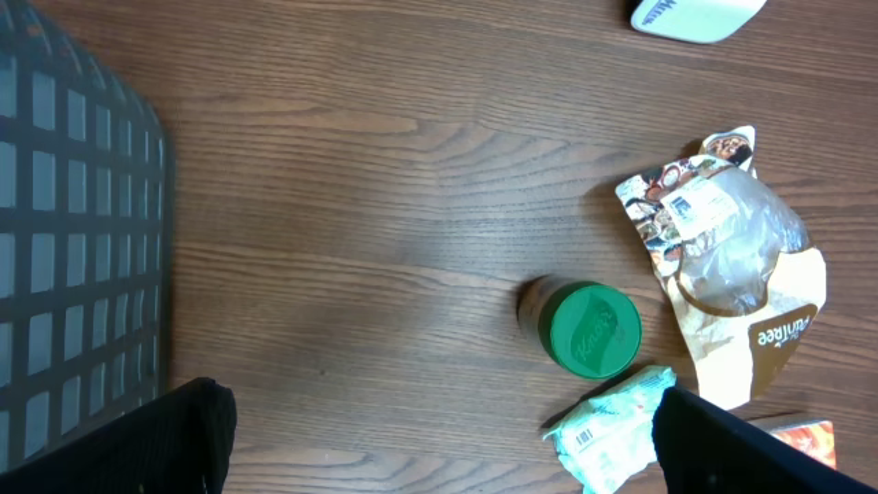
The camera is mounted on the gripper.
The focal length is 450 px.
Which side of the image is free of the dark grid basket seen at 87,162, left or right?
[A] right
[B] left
[A] right

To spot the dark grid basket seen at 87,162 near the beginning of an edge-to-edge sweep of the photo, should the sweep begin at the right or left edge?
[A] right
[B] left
[B] left

